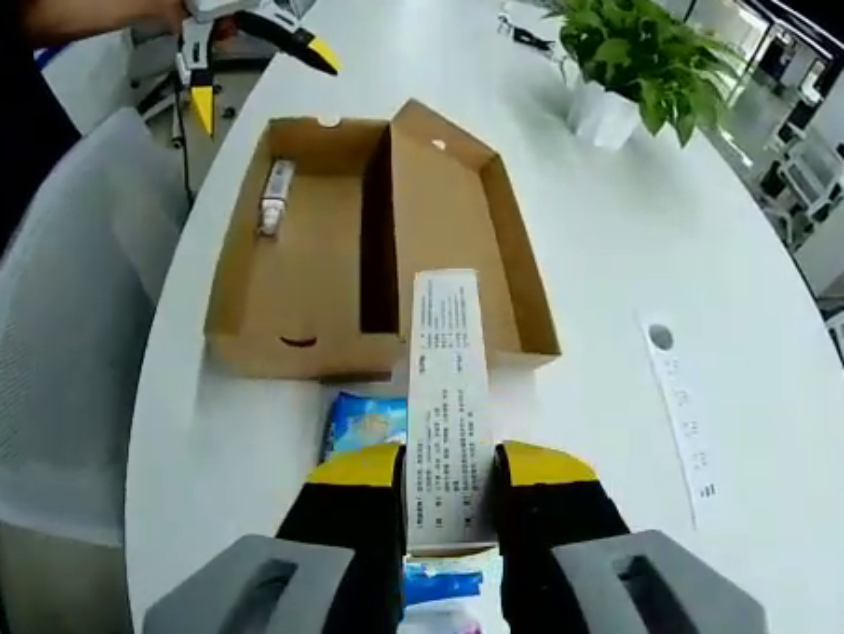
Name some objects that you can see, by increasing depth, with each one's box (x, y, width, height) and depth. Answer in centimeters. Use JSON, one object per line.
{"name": "blue plastic package", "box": [322, 392, 84, 69], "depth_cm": 29.2}
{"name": "white power strip", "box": [641, 317, 80, 209], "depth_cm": 44.5}
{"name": "brown cardboard box", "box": [205, 101, 356, 278], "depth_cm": 47.9}

